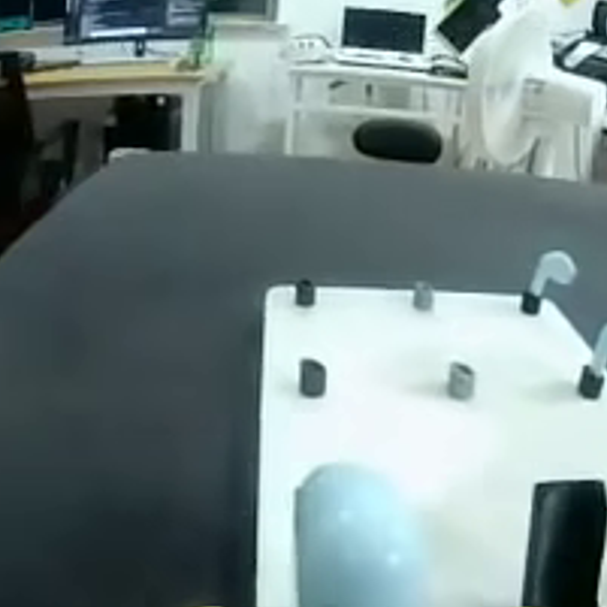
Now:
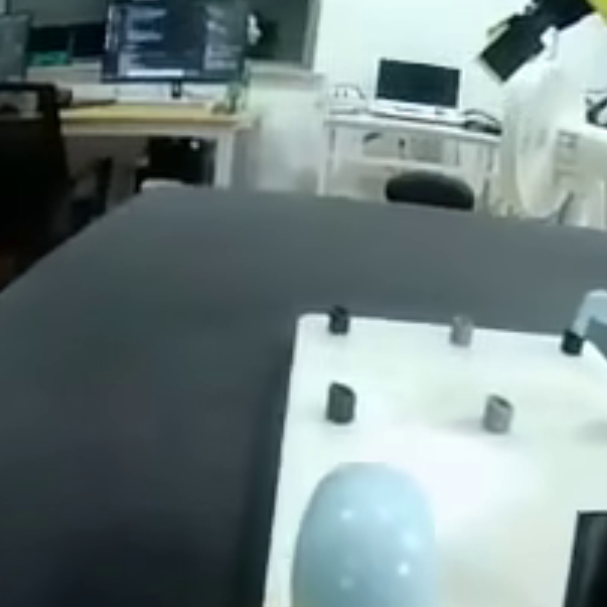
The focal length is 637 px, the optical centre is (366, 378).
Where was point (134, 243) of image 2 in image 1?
[103, 223]
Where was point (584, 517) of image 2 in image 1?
[540, 488]
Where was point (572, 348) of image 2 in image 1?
[530, 308]
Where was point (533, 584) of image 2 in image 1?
[496, 539]
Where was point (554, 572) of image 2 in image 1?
[515, 533]
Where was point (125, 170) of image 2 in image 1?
[92, 131]
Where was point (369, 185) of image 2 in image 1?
[337, 133]
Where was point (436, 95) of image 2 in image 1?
[402, 41]
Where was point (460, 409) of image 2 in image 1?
[425, 374]
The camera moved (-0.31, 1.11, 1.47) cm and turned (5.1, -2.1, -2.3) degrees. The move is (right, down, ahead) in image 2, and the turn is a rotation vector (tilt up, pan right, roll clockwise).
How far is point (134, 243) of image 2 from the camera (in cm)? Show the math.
Same point in image 1: (103, 223)
Lens distortion: too large to triangulate
Estimated depth ~ 43.6 cm
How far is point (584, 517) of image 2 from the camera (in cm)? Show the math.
Same point in image 1: (540, 488)
Lens distortion: too large to triangulate
Estimated depth ~ 13.8 cm
